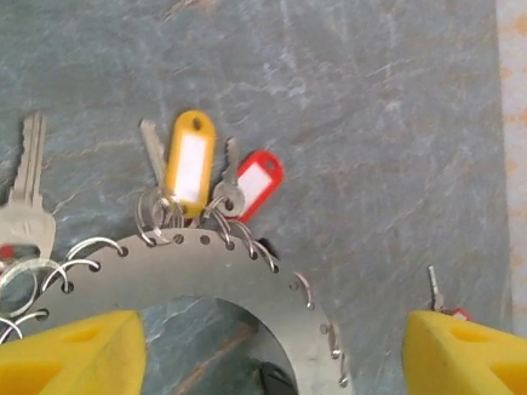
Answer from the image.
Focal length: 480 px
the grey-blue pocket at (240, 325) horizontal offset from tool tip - Not in frame
L/R of the keys at (24, 192) w.r.t. gripper - Left
